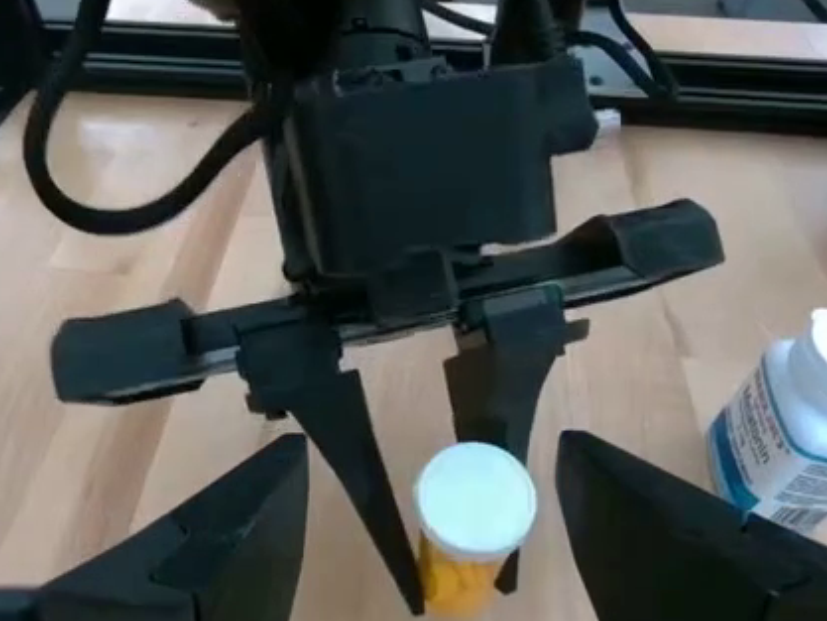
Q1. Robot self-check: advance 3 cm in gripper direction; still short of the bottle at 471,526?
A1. No

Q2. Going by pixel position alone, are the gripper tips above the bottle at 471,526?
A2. Yes

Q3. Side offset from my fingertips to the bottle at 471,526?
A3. 1.1 cm right

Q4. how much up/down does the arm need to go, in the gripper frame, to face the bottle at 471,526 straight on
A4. 2.7 cm down

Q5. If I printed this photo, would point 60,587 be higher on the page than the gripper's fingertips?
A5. No

